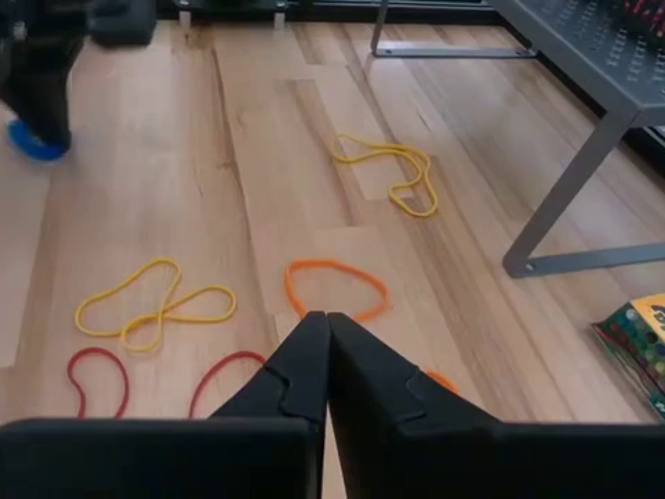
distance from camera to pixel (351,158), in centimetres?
Pixel (351,158) is at a depth of 38.3 cm.

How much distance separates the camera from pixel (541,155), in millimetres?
The distance from the camera to pixel (541,155) is 433 mm.

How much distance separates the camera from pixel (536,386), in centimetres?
Pixel (536,386) has a depth from the camera of 27.3 cm.

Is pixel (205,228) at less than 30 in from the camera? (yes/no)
yes

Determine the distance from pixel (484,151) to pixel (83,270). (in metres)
A straight line from pixel (484,151) to pixel (83,270) would be 0.347 m long.

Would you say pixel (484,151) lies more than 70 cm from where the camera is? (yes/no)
no

